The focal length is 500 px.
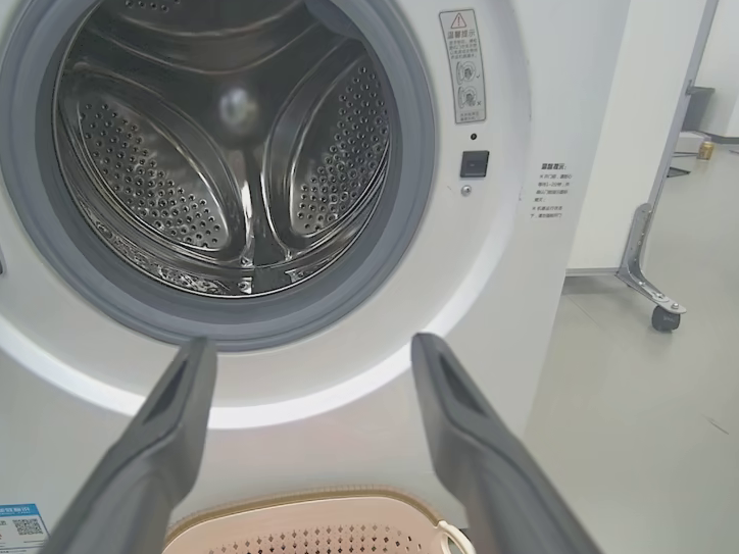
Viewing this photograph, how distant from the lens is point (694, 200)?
191.0cm

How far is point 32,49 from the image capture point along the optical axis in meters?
0.29

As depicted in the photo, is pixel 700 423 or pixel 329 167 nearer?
pixel 329 167

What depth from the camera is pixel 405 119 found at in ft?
1.21

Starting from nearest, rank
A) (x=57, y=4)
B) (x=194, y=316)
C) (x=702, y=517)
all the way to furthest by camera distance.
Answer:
(x=57, y=4) < (x=194, y=316) < (x=702, y=517)

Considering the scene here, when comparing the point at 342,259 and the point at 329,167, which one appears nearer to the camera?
the point at 342,259

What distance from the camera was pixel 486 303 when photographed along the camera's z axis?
43.9 centimetres

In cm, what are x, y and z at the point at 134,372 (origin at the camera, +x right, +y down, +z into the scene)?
(-20.7, 8.7, 41.7)

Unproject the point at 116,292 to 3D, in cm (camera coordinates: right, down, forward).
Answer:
(-20.6, 1.5, 38.5)

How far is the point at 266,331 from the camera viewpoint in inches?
16.79

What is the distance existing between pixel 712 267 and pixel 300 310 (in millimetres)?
1347

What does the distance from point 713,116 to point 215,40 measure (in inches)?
121.09

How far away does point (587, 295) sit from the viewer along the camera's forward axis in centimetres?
120.7

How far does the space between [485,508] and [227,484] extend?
46.2cm

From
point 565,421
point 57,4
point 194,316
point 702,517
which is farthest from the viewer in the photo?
point 565,421

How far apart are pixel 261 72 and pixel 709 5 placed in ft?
2.81

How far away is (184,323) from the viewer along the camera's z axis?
411 millimetres

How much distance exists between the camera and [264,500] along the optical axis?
476 mm

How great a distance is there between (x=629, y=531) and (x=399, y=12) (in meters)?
0.65

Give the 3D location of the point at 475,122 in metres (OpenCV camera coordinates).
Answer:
(0.078, -0.114, 0.384)

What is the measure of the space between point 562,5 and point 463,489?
0.36 m

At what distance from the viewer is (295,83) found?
0.59m

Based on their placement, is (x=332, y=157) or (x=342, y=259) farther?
(x=332, y=157)
